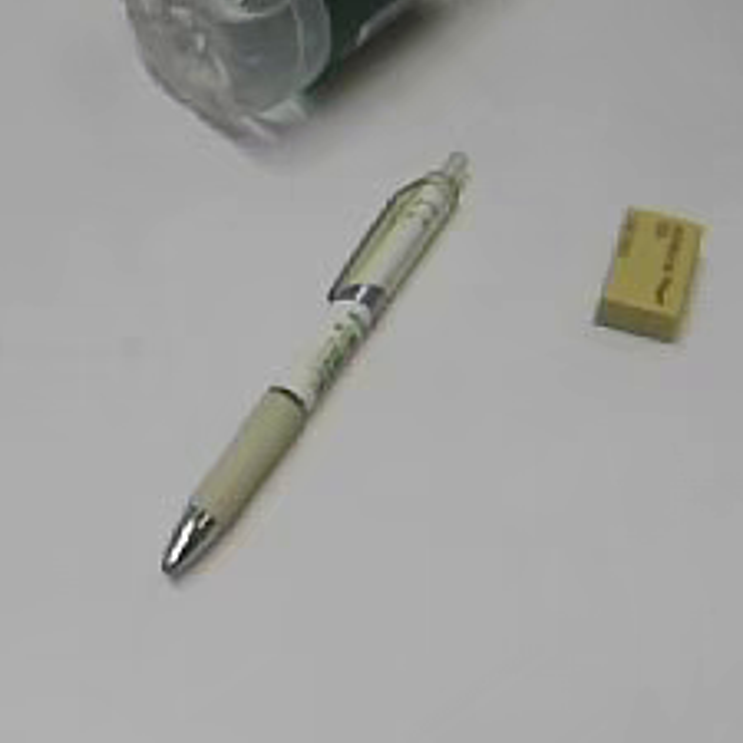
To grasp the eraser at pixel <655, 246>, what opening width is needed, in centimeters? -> Roughly 2.0 centimeters.
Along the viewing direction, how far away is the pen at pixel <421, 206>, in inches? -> 16.8 inches from the camera.
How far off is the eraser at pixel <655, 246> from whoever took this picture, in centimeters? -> Around 42.0 centimeters.
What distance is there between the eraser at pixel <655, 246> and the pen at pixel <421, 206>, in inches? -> Around 2.4 inches, point to point.
